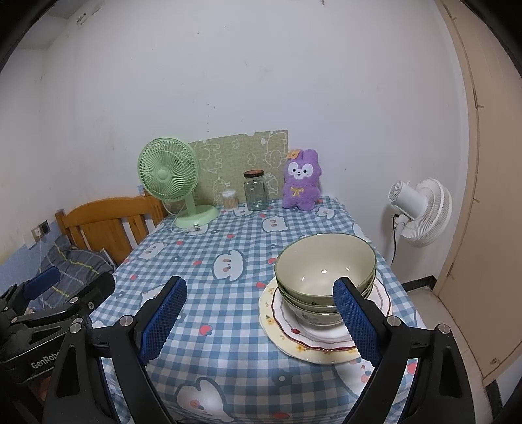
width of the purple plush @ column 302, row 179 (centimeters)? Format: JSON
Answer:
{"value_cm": 12.6}
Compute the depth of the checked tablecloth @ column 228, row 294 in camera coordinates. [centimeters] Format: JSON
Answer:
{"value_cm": 37.6}
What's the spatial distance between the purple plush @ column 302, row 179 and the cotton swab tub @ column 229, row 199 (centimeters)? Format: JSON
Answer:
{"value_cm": 27.5}
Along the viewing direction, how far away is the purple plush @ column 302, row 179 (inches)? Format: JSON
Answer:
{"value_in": 26.3}
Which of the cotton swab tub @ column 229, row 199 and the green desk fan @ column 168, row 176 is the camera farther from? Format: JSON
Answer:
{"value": "cotton swab tub"}
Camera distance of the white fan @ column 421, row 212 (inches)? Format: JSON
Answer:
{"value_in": 23.0}
